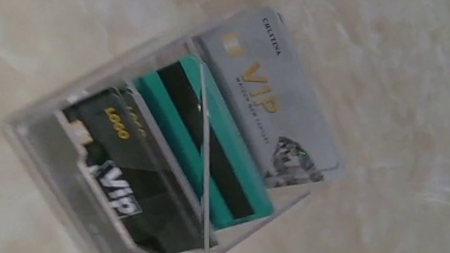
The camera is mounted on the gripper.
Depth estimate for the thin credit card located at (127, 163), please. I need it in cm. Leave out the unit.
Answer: 22.0
